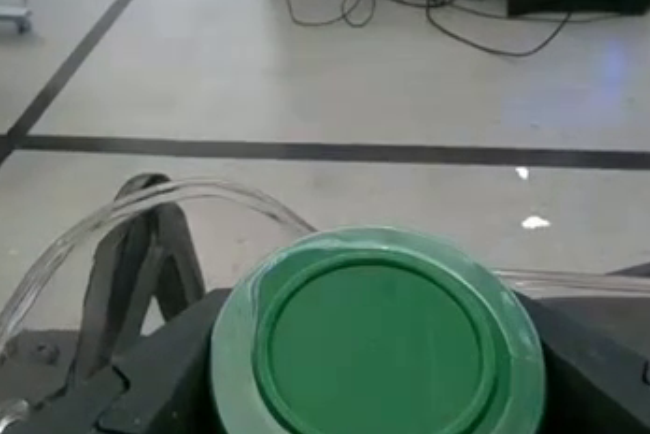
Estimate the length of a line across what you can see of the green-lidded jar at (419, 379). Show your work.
Real span: about 4.4 cm
Edge pixels: (211, 379), (542, 379)
Span in pixels = 542 - 211 = 331 px
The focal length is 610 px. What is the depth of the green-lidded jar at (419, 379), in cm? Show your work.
Distance = focal length * real span / span in pixels = 610 * 4.4 / 331 = 8.1 cm
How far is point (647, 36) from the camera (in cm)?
181.0
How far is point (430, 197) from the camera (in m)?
1.401
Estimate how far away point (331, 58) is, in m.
1.897
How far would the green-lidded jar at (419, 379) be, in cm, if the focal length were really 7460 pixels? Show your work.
Distance = focal length * real span / span in pixels = 7460 * 4.4 / 331 = 99.2 cm
